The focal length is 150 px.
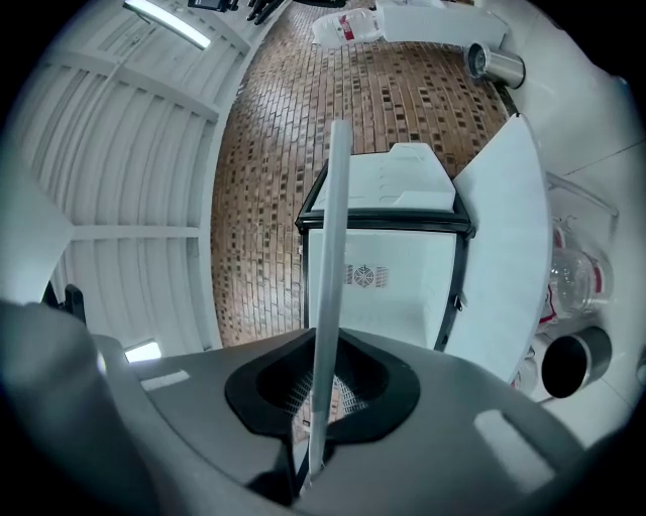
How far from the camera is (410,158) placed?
0.459m

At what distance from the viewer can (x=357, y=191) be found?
428mm

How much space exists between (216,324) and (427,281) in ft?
6.205

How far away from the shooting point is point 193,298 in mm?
1514

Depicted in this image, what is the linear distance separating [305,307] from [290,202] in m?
0.661

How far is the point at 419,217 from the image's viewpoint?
307mm

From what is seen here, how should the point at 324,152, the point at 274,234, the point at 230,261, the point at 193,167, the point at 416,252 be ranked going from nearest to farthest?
the point at 416,252, the point at 324,152, the point at 274,234, the point at 230,261, the point at 193,167

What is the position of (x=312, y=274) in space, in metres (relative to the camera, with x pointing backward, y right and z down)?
(-0.489, -0.038, 0.061)

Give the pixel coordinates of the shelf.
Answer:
(328, 301)

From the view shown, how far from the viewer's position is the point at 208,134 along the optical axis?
4.305 ft

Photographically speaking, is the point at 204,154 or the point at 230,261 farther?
the point at 204,154

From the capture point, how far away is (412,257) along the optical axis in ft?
1.778

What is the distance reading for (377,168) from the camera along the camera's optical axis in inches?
18.63

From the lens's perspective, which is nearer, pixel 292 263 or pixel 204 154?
pixel 292 263

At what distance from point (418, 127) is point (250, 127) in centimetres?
127.6

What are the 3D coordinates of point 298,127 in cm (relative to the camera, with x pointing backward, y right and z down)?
(-84.0, -17.5, -86.6)

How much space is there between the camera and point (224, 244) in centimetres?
117.9

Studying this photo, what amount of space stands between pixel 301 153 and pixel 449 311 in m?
1.066
